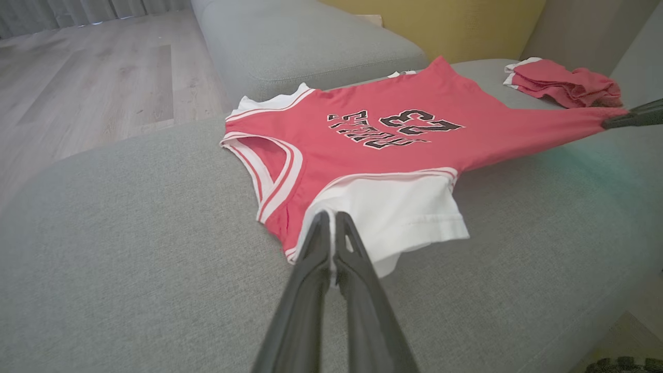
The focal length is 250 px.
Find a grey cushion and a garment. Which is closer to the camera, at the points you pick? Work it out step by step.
Grey cushion: pixel (146, 270), depth: about 22.0 cm
Garment: pixel (362, 151), depth: about 29.7 cm
Comparison: 22.0 < 29.7
Answer: grey cushion
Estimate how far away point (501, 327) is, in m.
0.202
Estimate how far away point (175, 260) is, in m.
0.226
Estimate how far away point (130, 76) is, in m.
1.465
